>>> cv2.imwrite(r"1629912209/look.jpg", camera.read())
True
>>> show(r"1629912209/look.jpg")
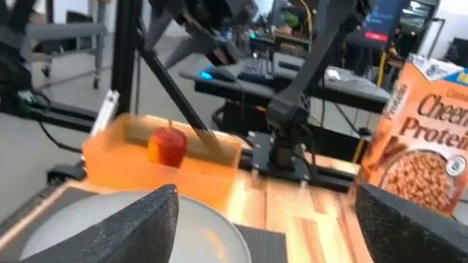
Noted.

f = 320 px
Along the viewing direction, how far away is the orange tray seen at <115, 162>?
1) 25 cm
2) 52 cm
2)
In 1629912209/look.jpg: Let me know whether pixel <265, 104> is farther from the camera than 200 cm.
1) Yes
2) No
2)
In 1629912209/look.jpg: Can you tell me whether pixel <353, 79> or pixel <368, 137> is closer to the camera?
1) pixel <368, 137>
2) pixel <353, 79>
2)
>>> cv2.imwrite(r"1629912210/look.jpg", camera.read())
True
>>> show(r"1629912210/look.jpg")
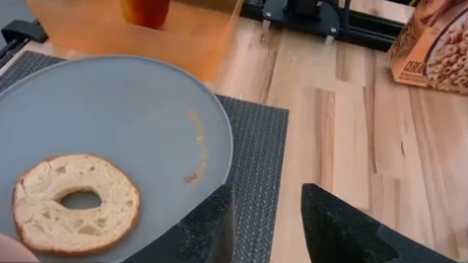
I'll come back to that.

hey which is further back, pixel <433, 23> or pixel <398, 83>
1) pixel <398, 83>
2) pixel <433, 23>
1)
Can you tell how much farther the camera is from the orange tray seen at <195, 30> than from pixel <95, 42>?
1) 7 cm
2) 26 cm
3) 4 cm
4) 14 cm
1)
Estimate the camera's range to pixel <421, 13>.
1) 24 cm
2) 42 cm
2)
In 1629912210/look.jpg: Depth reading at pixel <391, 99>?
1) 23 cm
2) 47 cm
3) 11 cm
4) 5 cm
2)
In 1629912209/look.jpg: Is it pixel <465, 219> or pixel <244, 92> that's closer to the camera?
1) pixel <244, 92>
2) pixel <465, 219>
1)
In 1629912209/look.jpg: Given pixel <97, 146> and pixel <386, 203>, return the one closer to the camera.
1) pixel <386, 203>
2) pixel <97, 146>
1)
